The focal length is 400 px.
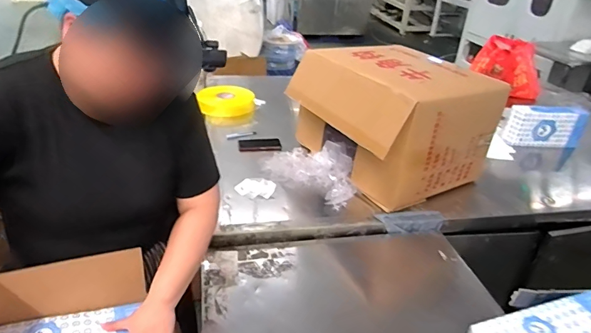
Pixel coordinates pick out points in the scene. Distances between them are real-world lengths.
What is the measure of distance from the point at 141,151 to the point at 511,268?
132.6cm

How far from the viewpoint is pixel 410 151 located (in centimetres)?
116.8

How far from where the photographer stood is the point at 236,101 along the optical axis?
1.879 metres

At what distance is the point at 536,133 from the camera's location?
1719 millimetres

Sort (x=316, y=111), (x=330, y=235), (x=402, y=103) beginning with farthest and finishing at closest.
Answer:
(x=316, y=111), (x=330, y=235), (x=402, y=103)

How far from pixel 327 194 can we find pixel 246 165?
0.324 m

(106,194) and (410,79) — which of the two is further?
(410,79)

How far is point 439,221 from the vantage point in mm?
1246

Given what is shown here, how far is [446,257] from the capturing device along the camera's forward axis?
1148mm

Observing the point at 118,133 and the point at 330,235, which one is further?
the point at 330,235

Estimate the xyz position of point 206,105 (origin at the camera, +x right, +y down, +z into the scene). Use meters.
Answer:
(-0.405, -0.277, 1.834)

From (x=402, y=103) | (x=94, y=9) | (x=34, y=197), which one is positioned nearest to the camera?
(x=94, y=9)

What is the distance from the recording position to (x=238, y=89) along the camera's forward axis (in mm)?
1939

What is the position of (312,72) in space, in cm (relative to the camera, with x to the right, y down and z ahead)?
(5.8, -31.9, 137.0)

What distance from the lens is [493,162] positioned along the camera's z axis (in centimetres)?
175.4

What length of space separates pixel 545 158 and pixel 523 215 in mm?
610

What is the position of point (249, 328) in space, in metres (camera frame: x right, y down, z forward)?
(-0.101, 0.357, 0.891)

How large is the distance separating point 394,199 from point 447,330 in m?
0.386

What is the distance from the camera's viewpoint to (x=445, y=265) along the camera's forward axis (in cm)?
114.7

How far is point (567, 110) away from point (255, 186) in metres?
1.369

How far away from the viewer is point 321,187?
4.435ft

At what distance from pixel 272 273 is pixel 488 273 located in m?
0.871

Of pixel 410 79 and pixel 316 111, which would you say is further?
pixel 316 111
